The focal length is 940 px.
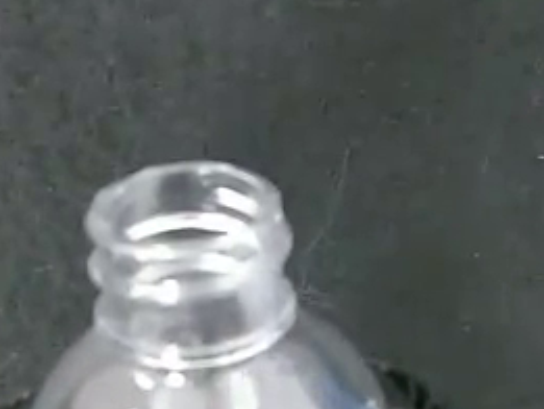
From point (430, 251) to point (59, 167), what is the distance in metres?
0.066

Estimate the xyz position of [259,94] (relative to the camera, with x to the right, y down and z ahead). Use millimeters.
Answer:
(-2, -18, 158)

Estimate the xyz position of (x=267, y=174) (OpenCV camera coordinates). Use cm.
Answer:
(-0.1, -0.5, 16.1)

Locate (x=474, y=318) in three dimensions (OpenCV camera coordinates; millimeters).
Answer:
(37, 21, 172)

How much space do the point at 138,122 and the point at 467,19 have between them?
5.8 cm

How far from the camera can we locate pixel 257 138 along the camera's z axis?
6.29 inches

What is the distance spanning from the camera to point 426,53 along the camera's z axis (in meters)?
0.162

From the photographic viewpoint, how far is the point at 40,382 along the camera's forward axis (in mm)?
162

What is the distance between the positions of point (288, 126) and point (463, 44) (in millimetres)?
33

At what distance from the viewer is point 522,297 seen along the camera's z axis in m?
0.173

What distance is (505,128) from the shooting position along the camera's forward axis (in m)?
0.167

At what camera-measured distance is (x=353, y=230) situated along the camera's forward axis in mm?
165

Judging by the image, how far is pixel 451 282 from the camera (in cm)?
17.0

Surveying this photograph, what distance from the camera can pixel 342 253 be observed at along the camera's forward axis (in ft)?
0.544

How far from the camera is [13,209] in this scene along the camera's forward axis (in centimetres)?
15.5
